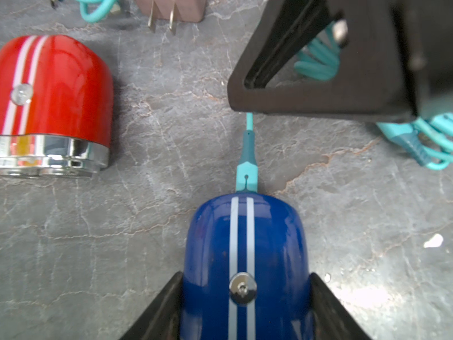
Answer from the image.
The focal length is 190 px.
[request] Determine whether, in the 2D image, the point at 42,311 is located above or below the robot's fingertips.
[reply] below
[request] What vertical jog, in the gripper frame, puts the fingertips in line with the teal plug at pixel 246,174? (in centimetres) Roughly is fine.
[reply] up: 4 cm
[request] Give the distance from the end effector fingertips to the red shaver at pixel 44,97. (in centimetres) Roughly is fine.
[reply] around 13 cm
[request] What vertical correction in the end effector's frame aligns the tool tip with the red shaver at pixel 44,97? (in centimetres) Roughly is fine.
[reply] up: 8 cm
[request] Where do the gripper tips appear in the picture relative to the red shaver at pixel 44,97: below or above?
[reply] below
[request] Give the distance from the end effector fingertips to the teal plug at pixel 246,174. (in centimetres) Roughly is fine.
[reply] around 5 cm
